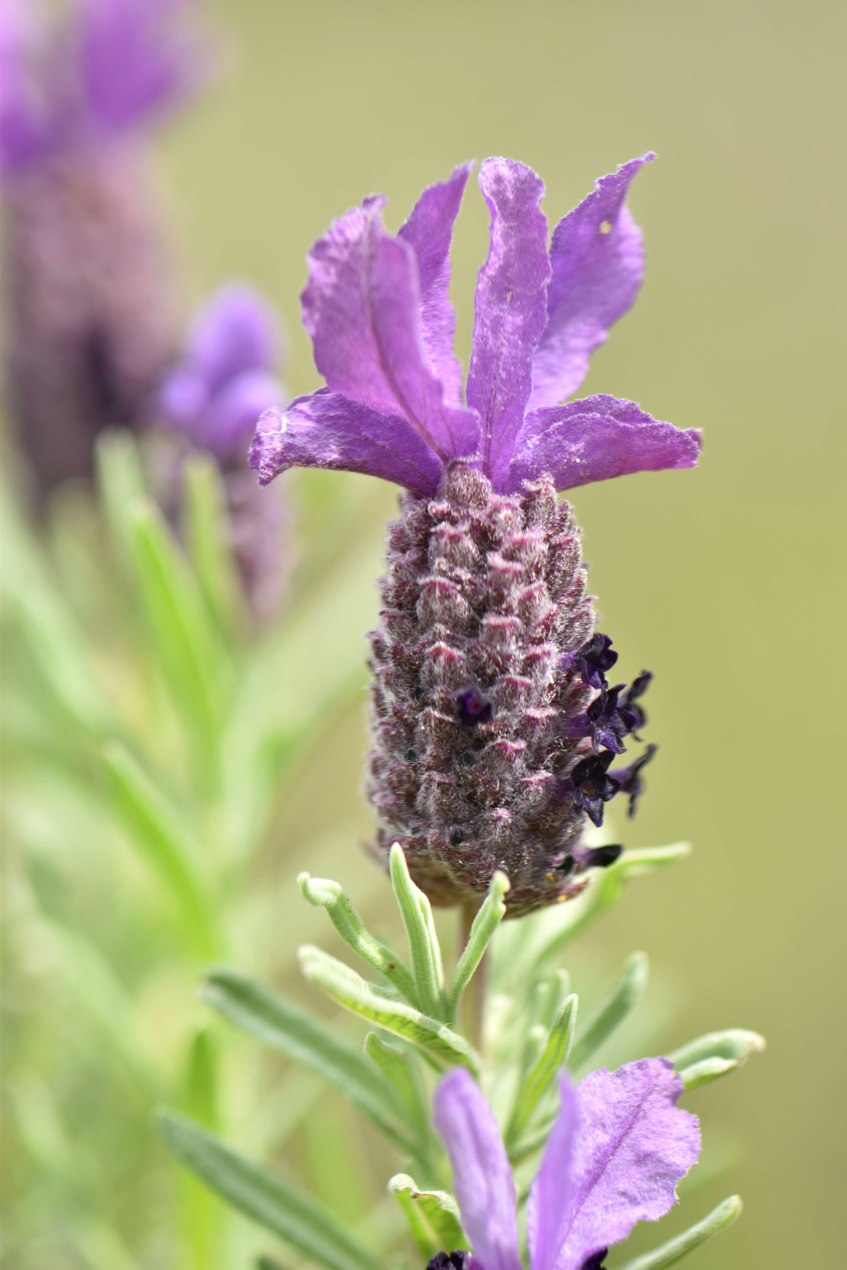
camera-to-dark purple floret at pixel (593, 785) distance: 9.0 centimetres
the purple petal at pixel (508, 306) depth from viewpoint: 8.9 centimetres
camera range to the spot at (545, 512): 9.0 centimetres
